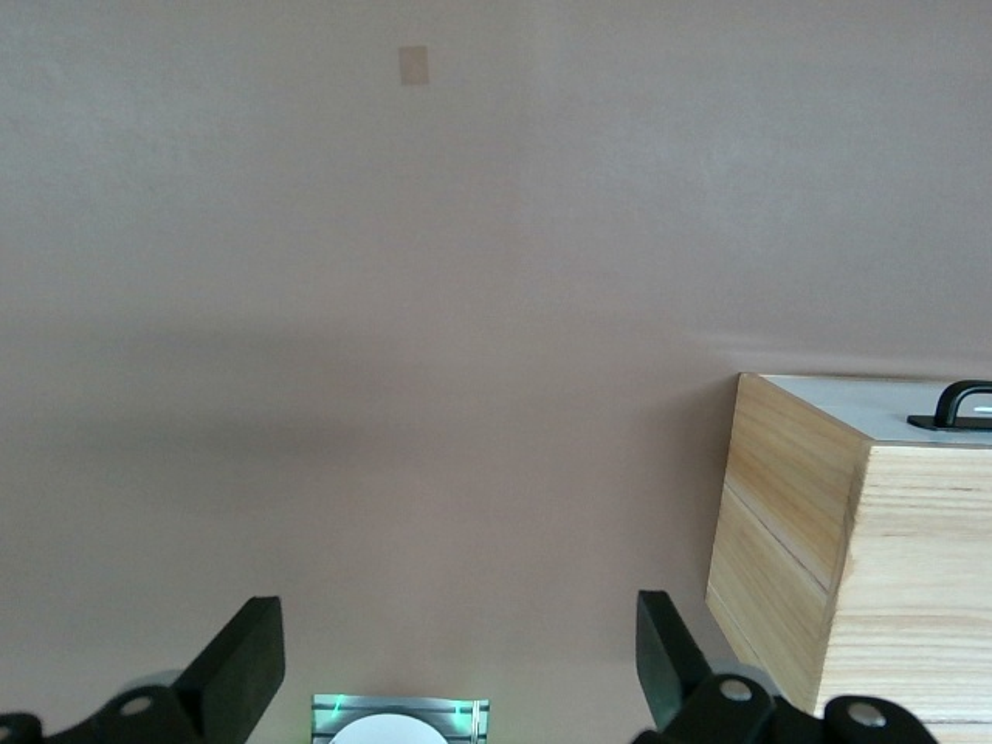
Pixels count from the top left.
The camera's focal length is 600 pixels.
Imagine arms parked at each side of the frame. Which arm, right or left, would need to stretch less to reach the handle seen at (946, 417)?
right
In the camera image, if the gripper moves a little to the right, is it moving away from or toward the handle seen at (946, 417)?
toward
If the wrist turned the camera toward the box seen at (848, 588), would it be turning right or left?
right
